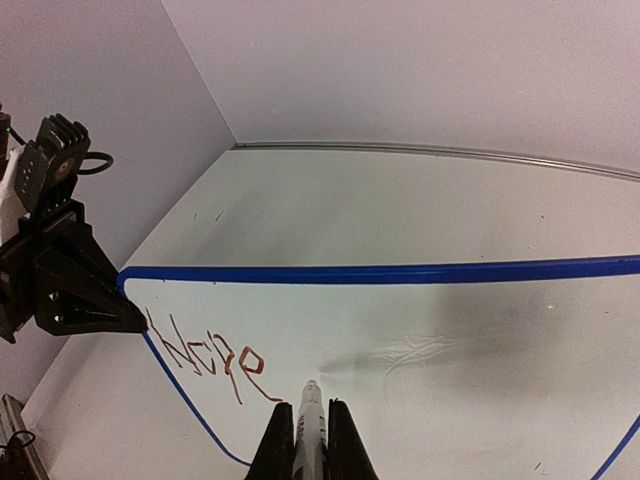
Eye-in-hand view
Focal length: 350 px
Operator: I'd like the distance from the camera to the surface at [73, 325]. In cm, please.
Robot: 18.8
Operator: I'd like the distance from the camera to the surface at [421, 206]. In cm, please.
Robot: 43.6
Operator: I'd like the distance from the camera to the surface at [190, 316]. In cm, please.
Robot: 17.2
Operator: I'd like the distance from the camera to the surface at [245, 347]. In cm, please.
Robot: 16.9
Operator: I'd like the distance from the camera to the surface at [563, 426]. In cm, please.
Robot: 13.0
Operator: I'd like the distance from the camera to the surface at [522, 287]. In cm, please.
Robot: 10.4
